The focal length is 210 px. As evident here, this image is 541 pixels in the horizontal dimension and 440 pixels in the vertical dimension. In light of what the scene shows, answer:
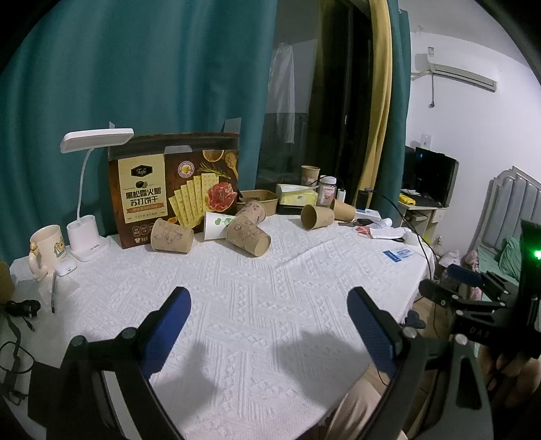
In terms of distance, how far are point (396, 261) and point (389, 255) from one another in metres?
0.03

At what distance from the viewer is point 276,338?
268 mm

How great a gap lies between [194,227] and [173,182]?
0.14 m

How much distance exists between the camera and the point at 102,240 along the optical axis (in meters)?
0.41

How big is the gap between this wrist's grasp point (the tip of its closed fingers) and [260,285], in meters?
0.25

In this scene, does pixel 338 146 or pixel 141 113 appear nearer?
pixel 141 113

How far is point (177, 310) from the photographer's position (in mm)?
94

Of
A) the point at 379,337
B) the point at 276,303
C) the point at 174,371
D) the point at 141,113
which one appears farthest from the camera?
the point at 141,113

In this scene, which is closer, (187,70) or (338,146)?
(187,70)

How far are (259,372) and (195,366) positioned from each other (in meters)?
0.08

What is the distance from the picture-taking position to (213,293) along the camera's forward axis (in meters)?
0.34

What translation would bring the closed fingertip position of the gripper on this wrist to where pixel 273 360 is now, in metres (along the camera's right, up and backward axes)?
(0.007, -0.134, -0.103)

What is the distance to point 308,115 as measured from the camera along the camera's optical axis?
1263 mm

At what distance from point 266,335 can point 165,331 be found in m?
0.22

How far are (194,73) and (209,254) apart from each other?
0.51 metres

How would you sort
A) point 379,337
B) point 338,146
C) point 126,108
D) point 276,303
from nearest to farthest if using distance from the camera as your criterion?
point 379,337, point 276,303, point 126,108, point 338,146

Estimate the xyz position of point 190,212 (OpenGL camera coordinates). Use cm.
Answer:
(-19.3, 4.7, -49.6)

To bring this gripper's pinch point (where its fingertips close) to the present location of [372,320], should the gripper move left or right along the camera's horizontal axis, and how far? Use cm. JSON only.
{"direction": "right", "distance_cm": 4.9}

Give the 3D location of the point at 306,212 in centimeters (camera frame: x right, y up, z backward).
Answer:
(11.5, 5.7, -61.0)

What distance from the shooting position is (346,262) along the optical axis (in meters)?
0.46

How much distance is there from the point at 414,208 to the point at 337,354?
1.23 meters

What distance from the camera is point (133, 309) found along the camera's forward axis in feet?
0.89

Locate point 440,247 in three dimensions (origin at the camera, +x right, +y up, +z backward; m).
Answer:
(1.796, -0.168, -1.611)

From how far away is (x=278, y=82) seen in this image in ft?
4.28

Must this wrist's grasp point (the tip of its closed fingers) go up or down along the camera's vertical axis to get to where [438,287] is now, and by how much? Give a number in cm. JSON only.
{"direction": "down", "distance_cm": 2.0}

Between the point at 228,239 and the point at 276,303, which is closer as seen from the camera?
the point at 276,303

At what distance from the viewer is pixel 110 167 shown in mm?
334
